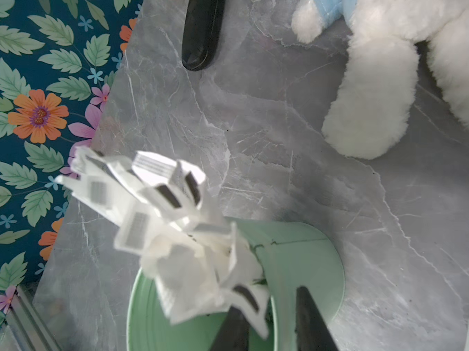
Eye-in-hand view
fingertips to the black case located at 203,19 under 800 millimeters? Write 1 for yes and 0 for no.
1
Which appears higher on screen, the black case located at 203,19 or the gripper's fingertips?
the black case located at 203,19
